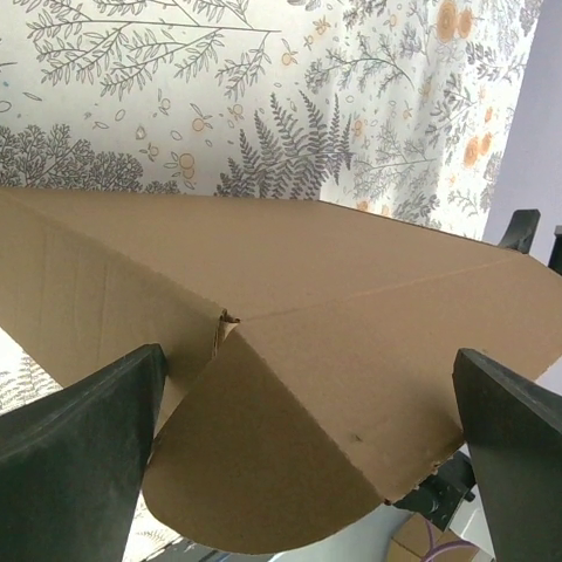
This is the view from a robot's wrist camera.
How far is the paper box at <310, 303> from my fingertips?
0.014 metres
